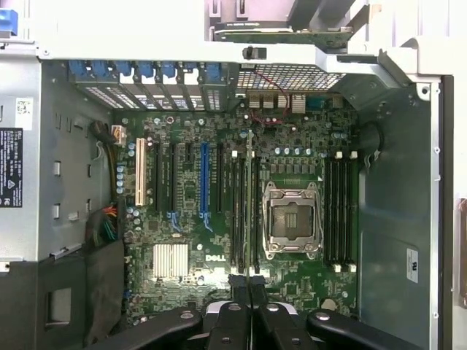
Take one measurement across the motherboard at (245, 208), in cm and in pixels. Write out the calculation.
Real size ≈ 30.4 cm
Edges: (126, 214), (357, 204)
Size in the image = sqrt((357 - 126)^2 + (214 - 204)^2) = 231 px
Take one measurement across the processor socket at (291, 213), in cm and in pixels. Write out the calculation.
Real size ≈ 8.4 cm
Edges: (291, 189), (291, 252)
Size in the image = 252 - 189 = 63 px
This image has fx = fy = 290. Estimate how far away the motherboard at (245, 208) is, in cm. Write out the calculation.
Distance = focal length * real size / size in the image = 290 * 30.4 / 231 = 38.2 cm
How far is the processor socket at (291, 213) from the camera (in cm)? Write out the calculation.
Distance = focal length * real size / size in the image = 290 * 8.4 / 63 = 38.7 cm
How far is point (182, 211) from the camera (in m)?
0.377
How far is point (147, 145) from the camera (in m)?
0.375
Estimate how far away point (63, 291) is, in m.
0.246
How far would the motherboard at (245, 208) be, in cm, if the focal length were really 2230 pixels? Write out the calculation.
Distance = focal length * real size / size in the image = 2230 * 30.4 / 231 = 293.5 cm
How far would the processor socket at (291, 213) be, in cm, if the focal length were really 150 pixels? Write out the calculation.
Distance = focal length * real size / size in the image = 150 * 8.4 / 63 = 20.0 cm
